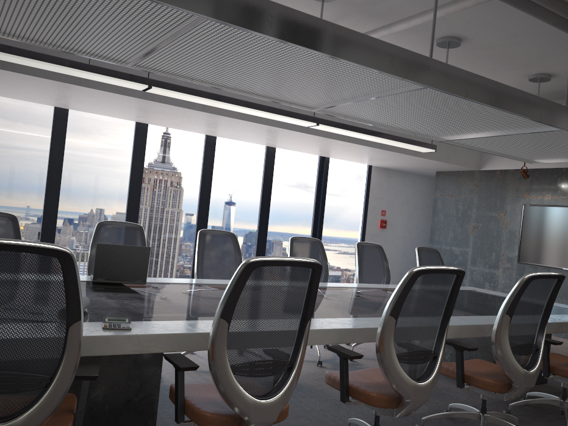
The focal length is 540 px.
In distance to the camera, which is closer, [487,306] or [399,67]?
[399,67]

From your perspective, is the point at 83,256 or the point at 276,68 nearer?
the point at 276,68

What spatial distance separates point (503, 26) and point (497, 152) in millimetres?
1494

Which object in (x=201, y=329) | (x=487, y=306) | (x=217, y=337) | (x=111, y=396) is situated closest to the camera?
(x=217, y=337)

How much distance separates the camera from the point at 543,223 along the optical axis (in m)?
8.26

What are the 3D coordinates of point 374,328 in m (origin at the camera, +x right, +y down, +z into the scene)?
(0.52, 0.67, 3.12)

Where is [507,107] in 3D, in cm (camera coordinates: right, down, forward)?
(168, -79, 405)

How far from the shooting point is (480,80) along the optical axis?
3.87 metres

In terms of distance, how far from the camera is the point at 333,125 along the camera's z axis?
21.0 feet

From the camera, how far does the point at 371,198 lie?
10.6 meters

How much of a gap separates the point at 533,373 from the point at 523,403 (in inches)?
36.1

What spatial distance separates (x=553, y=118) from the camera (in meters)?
4.37

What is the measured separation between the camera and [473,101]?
3.84m

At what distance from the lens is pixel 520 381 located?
3.28 m

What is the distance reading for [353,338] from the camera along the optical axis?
9.95 feet

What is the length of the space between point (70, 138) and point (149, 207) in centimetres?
151

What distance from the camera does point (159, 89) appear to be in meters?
5.25

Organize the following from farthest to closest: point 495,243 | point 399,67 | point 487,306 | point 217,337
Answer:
1. point 495,243
2. point 487,306
3. point 399,67
4. point 217,337

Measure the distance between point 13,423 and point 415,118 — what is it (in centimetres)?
386

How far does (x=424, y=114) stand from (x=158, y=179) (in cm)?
498

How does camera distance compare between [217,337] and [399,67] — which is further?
[399,67]

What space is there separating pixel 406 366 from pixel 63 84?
4796 millimetres

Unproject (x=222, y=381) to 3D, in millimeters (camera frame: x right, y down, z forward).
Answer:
(-255, 697, 2237)
